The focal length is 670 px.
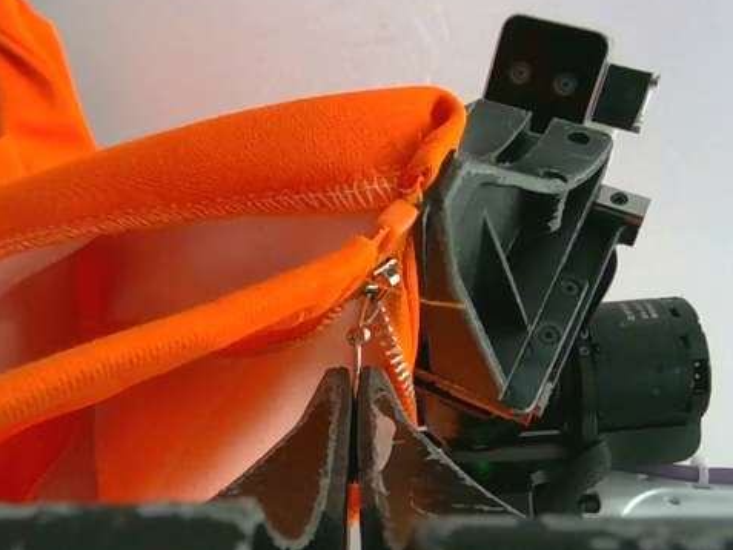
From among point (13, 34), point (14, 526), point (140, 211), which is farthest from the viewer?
point (13, 34)

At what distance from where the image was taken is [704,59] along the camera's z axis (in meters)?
0.557

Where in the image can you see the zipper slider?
[374, 288]

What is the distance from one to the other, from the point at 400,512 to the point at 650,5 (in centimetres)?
59.6

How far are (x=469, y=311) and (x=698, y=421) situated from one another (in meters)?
0.181

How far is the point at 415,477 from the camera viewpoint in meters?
0.086

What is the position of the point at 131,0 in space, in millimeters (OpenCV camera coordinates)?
(-207, -241, 592)

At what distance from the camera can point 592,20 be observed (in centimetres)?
56.8

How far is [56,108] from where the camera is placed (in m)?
0.464

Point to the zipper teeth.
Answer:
[394, 344]

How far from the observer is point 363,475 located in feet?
0.290

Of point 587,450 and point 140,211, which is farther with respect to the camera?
point 587,450

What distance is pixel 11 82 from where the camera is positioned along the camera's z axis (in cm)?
44.7

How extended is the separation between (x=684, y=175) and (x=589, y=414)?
14.43 inches

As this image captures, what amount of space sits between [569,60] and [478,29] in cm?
34.4

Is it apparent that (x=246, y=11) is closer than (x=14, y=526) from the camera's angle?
No

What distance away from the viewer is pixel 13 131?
1.448 ft

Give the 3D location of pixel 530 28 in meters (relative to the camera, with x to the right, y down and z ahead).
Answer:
(0.064, -0.096, 0.262)

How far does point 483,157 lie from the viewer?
0.213m
